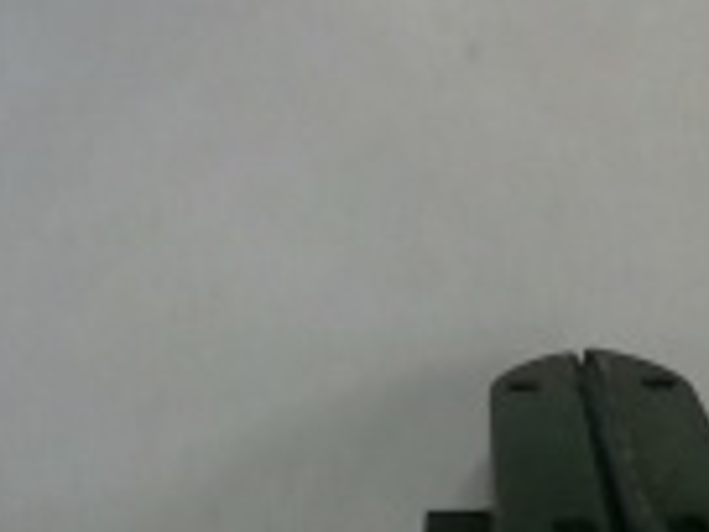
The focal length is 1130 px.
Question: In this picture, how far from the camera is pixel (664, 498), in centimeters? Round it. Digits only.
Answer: 7

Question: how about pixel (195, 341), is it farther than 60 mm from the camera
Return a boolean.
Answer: true

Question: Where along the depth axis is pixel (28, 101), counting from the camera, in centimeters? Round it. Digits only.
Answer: 11

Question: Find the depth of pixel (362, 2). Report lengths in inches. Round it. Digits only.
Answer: 5

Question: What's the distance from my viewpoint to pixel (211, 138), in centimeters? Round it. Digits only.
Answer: 11

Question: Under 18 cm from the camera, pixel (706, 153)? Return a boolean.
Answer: true

